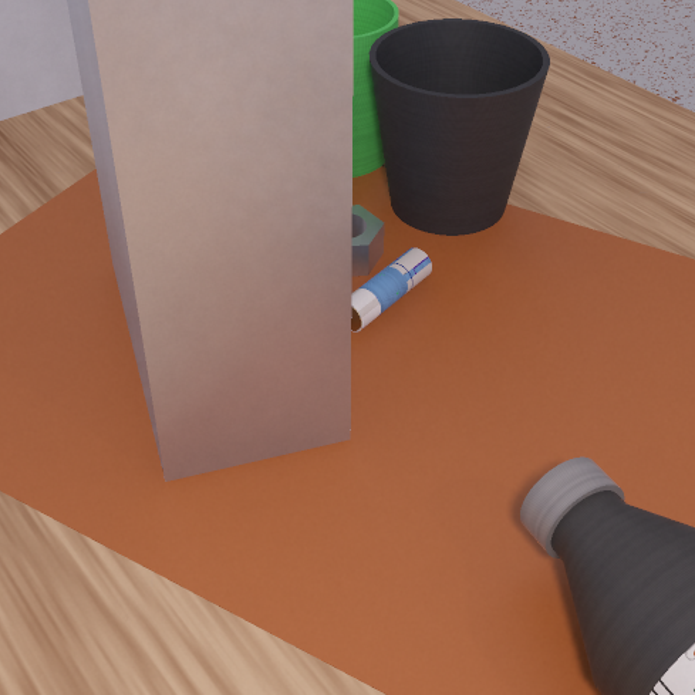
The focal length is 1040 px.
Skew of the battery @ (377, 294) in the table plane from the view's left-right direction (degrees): 51
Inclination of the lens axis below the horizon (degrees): 41
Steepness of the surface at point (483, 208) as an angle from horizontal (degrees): 81
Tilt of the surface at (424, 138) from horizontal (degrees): 81
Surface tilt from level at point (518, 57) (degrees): 81
